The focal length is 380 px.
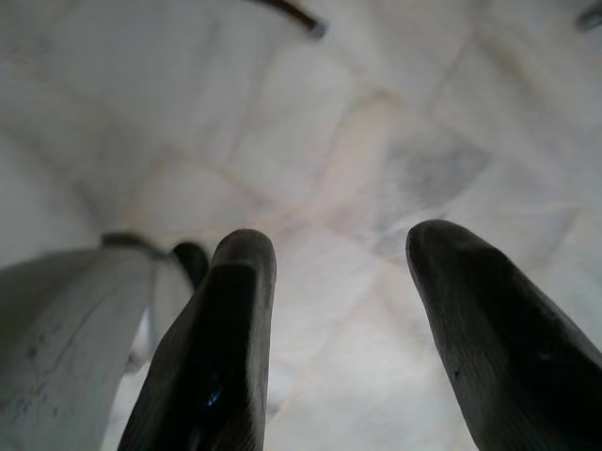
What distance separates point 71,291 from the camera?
0.147m

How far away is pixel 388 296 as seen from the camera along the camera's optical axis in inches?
25.09

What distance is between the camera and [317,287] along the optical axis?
62.9 centimetres

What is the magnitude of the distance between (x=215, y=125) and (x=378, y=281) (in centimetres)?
36.8

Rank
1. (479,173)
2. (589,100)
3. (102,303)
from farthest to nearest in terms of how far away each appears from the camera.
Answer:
(589,100), (479,173), (102,303)

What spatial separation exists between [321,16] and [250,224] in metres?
0.359

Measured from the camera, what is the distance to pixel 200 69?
0.603m

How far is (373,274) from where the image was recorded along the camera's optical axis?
0.636 metres

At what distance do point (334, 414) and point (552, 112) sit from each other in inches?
29.04

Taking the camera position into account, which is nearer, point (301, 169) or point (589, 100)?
point (301, 169)

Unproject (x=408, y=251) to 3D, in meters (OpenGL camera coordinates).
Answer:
(0.029, -0.008, -0.102)

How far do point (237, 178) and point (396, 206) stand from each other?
0.267m

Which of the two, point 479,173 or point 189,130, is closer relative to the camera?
point 189,130

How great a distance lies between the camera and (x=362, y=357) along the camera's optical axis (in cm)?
63.4

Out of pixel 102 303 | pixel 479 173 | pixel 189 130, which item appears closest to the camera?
pixel 102 303

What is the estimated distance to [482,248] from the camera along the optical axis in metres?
0.078

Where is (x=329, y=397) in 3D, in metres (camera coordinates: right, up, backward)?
(0.047, -0.293, -0.630)

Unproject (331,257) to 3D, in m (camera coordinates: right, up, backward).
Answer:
(0.050, -0.060, -0.631)

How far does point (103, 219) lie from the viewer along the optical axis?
60.4cm

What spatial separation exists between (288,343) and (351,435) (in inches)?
7.46

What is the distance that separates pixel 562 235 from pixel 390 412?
478 millimetres

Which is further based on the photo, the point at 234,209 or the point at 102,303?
the point at 234,209

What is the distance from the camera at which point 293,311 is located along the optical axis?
0.626 meters
